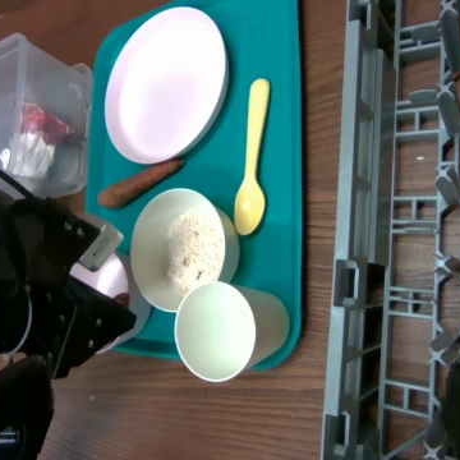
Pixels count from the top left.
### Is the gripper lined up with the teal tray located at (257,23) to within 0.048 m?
No

